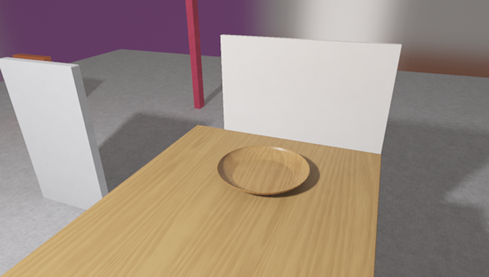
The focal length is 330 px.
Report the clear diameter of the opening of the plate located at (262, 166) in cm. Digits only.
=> 26
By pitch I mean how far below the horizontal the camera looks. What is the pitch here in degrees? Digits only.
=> 26
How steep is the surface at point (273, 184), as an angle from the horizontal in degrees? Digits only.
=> 0
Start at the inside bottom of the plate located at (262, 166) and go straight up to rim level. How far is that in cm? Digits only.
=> 3
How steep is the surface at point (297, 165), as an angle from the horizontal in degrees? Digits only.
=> 29
